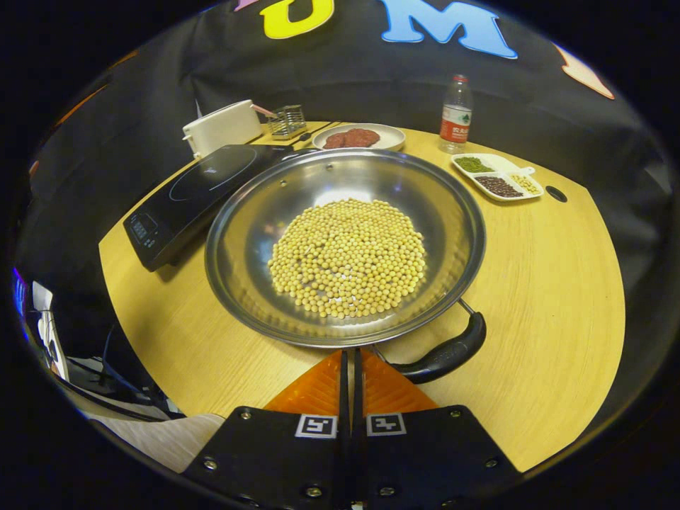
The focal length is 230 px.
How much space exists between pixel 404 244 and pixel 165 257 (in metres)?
0.31

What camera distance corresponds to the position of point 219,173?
347mm

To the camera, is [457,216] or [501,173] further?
[501,173]

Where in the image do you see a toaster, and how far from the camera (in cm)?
(222, 127), 47.3 cm

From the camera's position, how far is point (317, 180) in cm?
28.2

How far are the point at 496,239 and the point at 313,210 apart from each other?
0.787 ft

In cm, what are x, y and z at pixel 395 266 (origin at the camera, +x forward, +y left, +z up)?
(21.7, -5.4, -1.3)

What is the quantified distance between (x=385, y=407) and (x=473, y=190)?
1.191 ft

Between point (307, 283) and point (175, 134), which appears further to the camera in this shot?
point (175, 134)

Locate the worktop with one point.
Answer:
(550, 297)

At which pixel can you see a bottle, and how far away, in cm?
[455,115], 32.5 cm

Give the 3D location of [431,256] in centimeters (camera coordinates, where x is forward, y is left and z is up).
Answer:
(21.3, -9.0, -0.2)

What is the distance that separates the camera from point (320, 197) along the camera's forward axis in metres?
0.29

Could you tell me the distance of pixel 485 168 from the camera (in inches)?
13.07

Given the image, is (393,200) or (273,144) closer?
(393,200)

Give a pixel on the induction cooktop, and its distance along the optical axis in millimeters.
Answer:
(193, 191), 319 millimeters

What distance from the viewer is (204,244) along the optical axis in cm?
29.5

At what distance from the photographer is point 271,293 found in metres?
0.21

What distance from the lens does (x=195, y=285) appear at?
9.75 inches

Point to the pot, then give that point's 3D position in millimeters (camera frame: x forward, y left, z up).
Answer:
(345,244), at (242, -6, 12)

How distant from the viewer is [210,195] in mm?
302

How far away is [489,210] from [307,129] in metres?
0.56
